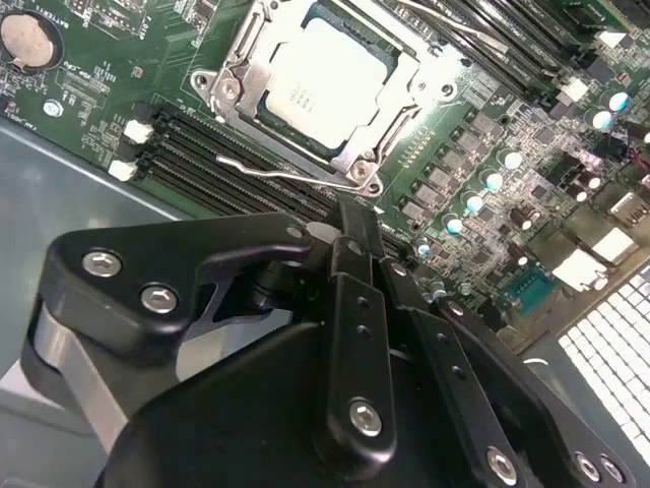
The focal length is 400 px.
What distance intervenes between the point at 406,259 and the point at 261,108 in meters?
0.106

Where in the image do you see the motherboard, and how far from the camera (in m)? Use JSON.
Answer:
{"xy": [488, 193], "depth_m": 0.208}

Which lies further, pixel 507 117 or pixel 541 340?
pixel 541 340

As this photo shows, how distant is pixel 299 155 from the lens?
0.644 feet

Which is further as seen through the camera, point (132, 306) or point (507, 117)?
point (507, 117)

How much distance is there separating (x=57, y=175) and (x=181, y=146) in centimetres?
6.0

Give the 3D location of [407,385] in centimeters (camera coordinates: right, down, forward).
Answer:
(1.8, 3.0, 8.4)

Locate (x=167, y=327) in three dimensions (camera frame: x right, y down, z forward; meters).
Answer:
(-0.026, 0.014, 0.066)

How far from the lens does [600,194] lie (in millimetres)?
206

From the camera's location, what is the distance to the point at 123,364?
6.7 centimetres

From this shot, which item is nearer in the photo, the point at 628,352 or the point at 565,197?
the point at 628,352

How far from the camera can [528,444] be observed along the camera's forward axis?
0.088 m

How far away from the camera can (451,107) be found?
187 millimetres

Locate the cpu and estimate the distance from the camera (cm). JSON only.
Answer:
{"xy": [323, 83], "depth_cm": 17.3}

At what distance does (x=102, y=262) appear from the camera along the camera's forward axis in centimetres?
7.1

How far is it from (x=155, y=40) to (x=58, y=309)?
146 millimetres

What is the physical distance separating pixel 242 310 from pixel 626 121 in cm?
20.2

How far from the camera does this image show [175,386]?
6.4 centimetres

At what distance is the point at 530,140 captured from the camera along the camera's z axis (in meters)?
0.195
